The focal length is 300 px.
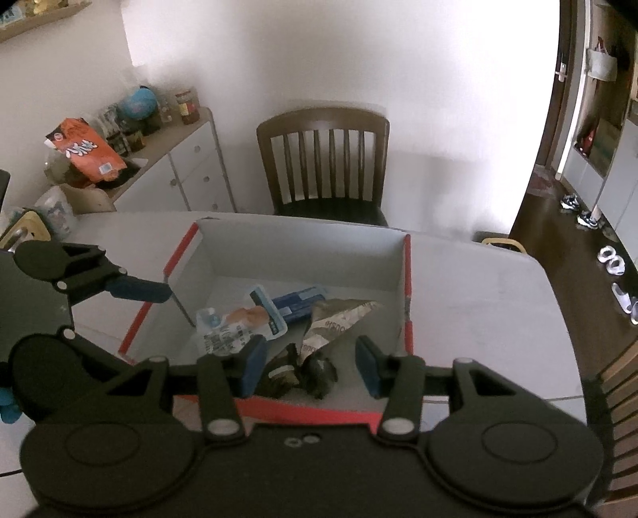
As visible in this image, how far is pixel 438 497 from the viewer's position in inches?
1.40

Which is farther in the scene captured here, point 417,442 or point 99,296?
point 99,296

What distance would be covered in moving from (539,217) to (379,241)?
205.1cm

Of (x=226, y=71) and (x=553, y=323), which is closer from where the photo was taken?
(x=553, y=323)

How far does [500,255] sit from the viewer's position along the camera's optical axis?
17.11 inches

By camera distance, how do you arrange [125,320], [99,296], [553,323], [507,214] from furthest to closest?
[507,214] → [99,296] → [125,320] → [553,323]

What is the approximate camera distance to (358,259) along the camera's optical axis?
37.2 centimetres

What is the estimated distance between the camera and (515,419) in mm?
50

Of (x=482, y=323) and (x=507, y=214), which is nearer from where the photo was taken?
(x=482, y=323)

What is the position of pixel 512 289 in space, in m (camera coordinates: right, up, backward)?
(0.312, -0.028, -0.386)

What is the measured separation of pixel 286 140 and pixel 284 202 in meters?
0.266

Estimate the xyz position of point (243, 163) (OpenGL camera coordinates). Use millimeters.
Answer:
(-294, 459, -1182)

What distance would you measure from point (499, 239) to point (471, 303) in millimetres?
960

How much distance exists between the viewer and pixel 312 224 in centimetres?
34.7

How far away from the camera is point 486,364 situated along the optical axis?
315mm

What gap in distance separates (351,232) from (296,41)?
0.837m

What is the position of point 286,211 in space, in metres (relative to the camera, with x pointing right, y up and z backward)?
(-0.096, 0.230, -1.109)

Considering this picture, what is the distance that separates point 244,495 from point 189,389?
0.054 metres

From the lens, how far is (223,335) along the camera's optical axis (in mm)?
340

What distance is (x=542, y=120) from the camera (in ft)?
2.349

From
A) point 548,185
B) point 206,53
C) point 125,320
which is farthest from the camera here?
point 548,185

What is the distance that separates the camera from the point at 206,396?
0.224ft

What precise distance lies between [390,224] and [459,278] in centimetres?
88.2
